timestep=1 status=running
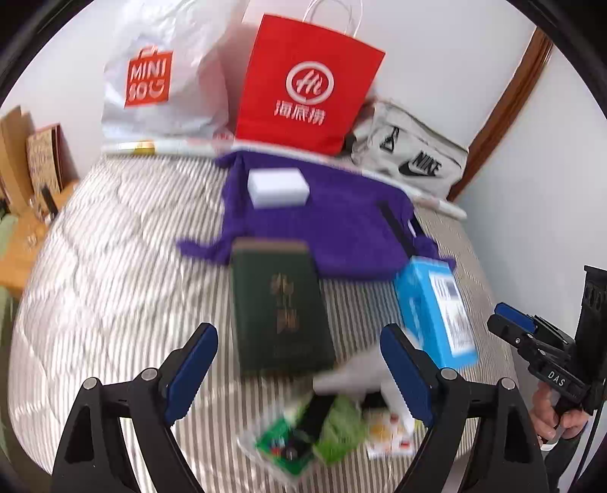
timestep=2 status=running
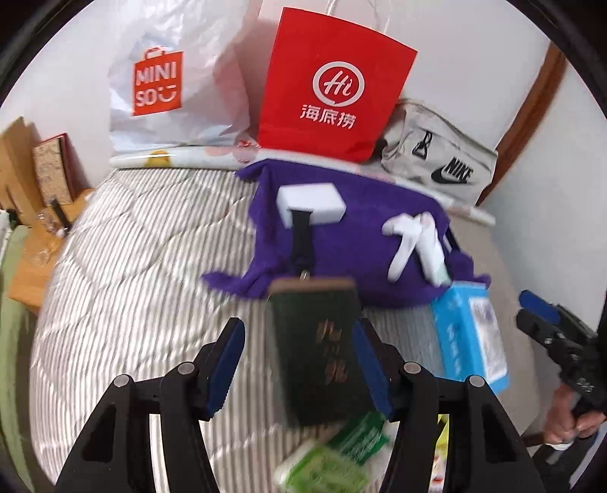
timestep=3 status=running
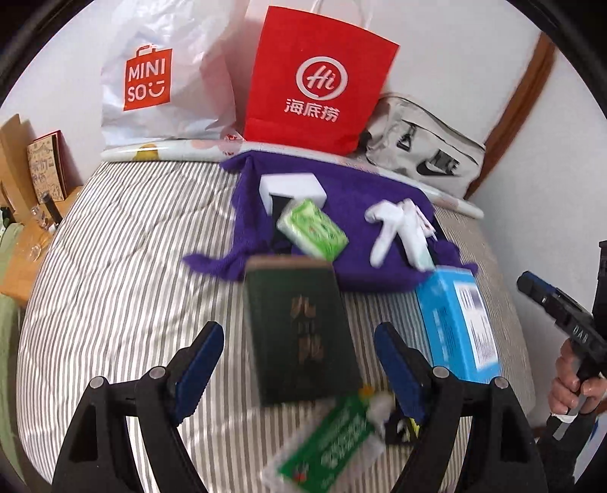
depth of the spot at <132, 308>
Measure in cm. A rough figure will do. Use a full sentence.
The distance between the lens and the spot at <132, 308> is 19 cm.
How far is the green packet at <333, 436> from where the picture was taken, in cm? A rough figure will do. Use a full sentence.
The image puts the green packet at <333, 436> at a depth of 17 cm.
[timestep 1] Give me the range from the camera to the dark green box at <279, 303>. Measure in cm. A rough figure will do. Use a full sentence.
From where the picture was taken, the dark green box at <279, 303> is about 19 cm away.
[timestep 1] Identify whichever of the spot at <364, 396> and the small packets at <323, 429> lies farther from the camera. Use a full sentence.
Of the pair the spot at <364, 396> and the small packets at <323, 429>, the one farther out is the spot at <364, 396>.
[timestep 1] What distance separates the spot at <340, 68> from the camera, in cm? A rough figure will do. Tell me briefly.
The scene depth at the spot at <340, 68> is 30 cm.
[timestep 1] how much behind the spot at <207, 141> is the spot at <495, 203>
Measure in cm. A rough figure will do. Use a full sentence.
Relative to the camera, the spot at <495, 203> is deeper than the spot at <207, 141> by 19 cm.
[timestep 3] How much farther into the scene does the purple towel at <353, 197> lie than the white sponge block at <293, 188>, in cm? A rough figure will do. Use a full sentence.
From the viewpoint, the purple towel at <353, 197> is farther than the white sponge block at <293, 188> by approximately 8 cm.
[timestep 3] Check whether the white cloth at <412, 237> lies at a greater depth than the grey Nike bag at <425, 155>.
No
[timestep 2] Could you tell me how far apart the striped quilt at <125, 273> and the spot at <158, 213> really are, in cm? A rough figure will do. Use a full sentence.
A straight line from the striped quilt at <125, 273> to the spot at <158, 213> would be 10 cm long.
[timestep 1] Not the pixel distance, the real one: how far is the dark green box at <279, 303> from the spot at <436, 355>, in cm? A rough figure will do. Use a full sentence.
The dark green box at <279, 303> and the spot at <436, 355> sit about 19 cm from each other.
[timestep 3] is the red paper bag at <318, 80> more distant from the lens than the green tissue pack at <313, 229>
Yes
